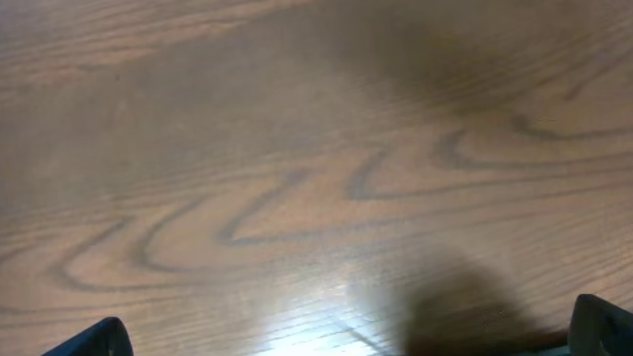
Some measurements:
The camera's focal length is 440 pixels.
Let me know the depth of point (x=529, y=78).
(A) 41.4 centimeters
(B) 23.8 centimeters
(A) 41.4 centimeters
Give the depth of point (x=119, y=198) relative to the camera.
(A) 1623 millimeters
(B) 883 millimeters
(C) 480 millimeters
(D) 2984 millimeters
(C) 480 millimeters
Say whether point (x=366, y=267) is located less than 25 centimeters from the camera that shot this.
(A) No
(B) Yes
(A) No
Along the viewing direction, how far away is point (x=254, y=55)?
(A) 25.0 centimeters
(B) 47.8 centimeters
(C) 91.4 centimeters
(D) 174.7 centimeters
(B) 47.8 centimeters
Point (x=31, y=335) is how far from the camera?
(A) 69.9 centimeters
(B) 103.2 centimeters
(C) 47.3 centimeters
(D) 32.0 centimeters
(C) 47.3 centimeters
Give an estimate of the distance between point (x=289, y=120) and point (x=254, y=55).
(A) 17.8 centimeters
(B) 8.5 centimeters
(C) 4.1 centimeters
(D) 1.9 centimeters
(B) 8.5 centimeters
